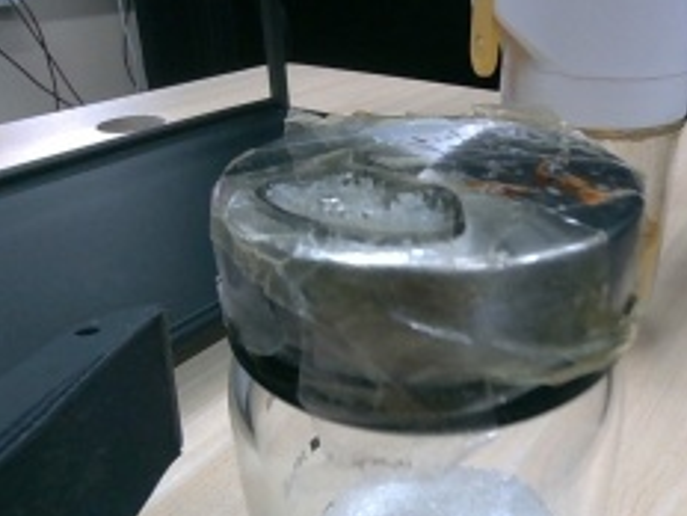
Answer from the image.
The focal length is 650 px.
Operator: How far from the camera would you say the point at [164, 372] is, in centimetres? Return JSON.
Robot: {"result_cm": 9.0}
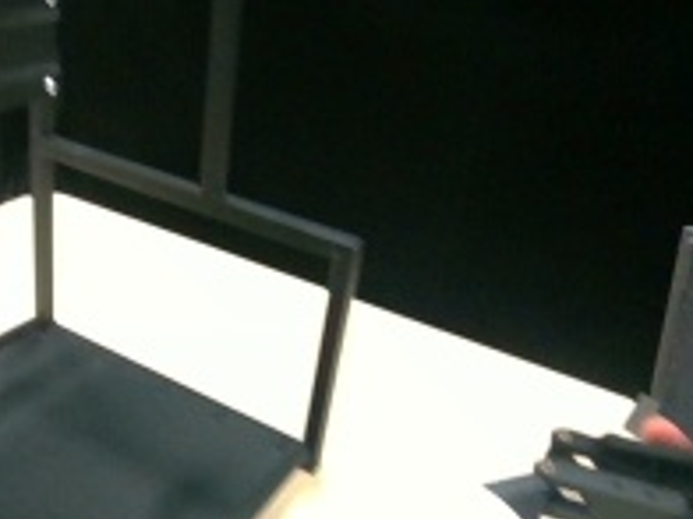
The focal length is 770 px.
Operator: How far from the camera would you say the point at [47, 248] is, in centimetres? Return JSON.
Robot: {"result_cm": 45.0}
